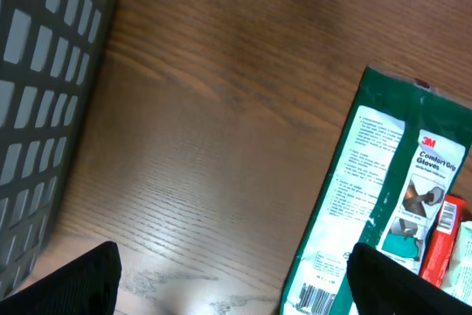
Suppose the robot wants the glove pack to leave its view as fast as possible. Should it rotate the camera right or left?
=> left
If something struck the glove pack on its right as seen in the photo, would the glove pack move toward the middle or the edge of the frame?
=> the middle
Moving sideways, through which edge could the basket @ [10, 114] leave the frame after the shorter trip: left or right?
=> left
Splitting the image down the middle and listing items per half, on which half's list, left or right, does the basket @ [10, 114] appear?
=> left
